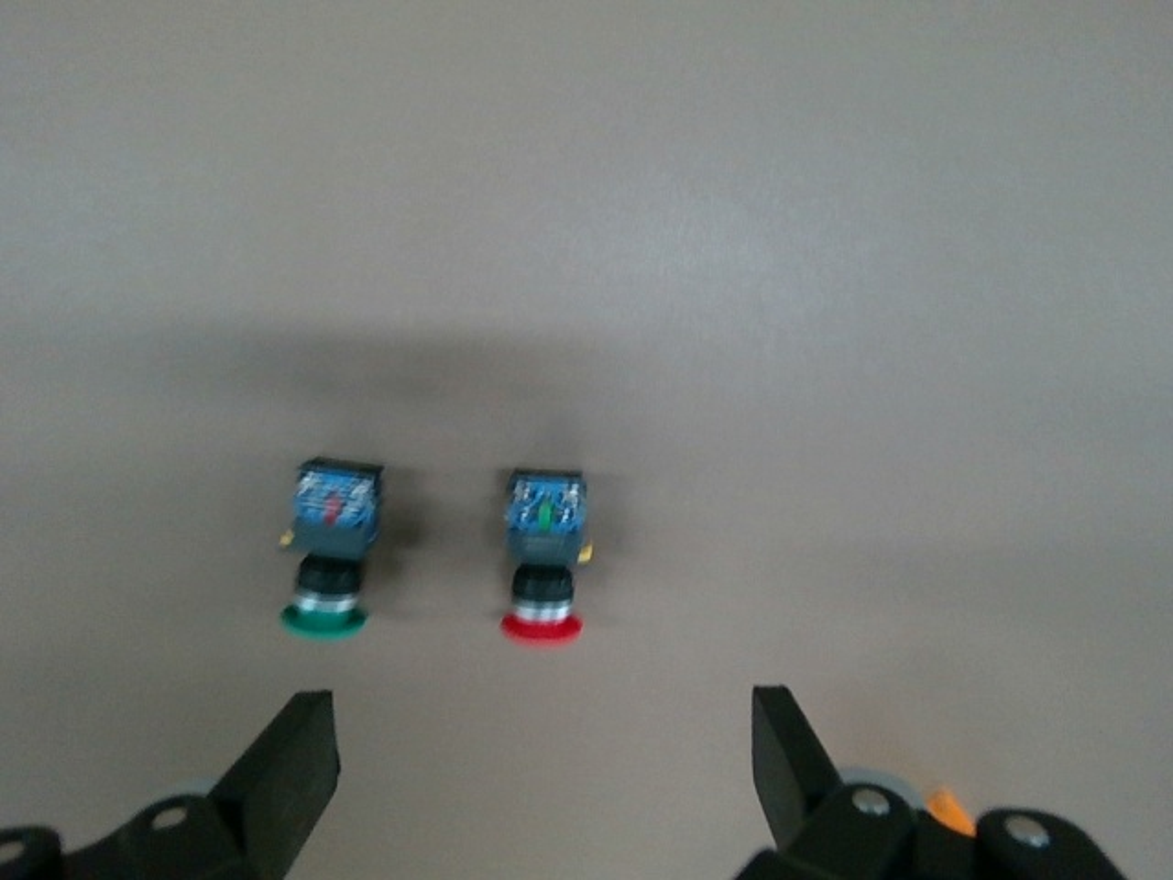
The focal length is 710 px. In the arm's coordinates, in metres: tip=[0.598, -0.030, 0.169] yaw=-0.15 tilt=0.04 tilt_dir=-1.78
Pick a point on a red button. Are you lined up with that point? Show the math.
Red button: pixel (543, 552)
Spot straight below the gripper: (564, 519)
Error right in the picture ≈ -0.010 m
Error up in the picture ≈ -0.016 m
Picture right, in the arm's axes = (cos(yaw), sin(yaw)) = (cos(-0.15), sin(-0.15)) = (0.989, -0.149)
Picture up, in the arm's axes = (-sin(yaw), cos(yaw)) = (0.149, 0.989)
Move = error right × picture right + error up × picture up = -0.010 × (0.989, -0.149) + (-0.016) × (0.149, 0.989) = (-0.012, -0.014) m
Target = tip + move = (0.598, -0.030) + (-0.012, -0.014) = (0.586, -0.044) m
Length of the move = √((-0.012)² + (-0.014)²) = 0.018 m
Lined up (within 0.02 m)? 0.018 < 0.02, so yes
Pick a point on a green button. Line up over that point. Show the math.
Green button: pixel (330, 547)
Spot straight below the gripper: (564, 519)
Error right in the picture ≈ -0.107 m
Error up in the picture ≈ -0.011 m
Picture right, in the arm's axes = (cos(yaw), sin(yaw)) = (cos(-0.15), sin(-0.15)) = (0.989, -0.149)
Picture up, in the arm's axes = (-sin(yaw), cos(yaw)) = (0.149, 0.989)
Move = error right × picture right + error up × picture up = -0.107 × (0.989, -0.149) + (-0.011) × (0.149, 0.989) = (-0.107, 0.005) m
Target = tip + move = (0.598, -0.030) + (-0.107, 0.005) = (0.491, -0.025) m
Length of the move = √((-0.107)² + 0.005²) = 0.107 m
Lined up to begin with (within 0.02 m)? 0.107 ≥ 0.02, so no
